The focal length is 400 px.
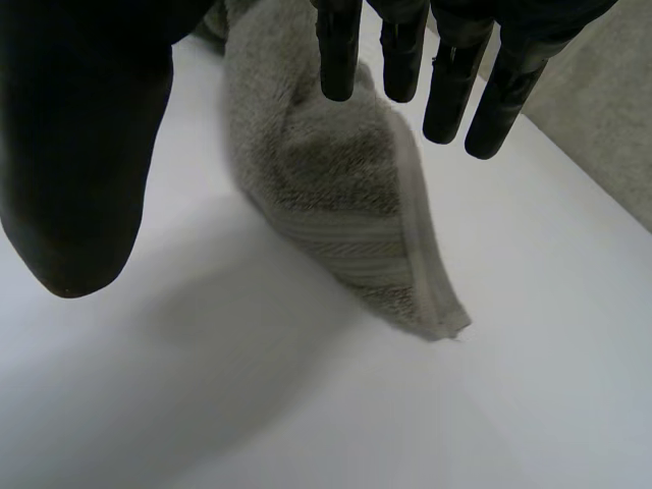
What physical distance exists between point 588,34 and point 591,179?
206mm

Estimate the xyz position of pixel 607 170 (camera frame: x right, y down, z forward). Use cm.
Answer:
(41.9, -10.4, 58.4)

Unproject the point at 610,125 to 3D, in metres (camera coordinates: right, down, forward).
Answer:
(0.414, -0.166, 0.570)

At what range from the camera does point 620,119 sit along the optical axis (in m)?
0.56

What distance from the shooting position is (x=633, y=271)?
19.30 inches

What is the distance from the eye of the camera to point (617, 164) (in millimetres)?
574

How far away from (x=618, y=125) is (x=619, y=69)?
7.5 centimetres

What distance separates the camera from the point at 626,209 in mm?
577

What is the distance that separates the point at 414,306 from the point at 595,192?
0.43 meters

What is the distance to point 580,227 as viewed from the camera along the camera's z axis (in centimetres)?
50.0

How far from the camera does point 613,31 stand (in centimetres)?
54.6

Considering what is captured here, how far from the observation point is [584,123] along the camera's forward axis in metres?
0.59

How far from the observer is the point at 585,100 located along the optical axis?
1.921ft

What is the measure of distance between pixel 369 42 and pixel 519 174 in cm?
27.1

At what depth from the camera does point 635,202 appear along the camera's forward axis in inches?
22.38

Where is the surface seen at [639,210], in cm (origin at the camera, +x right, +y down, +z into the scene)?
(45.3, -4.4, 56.7)
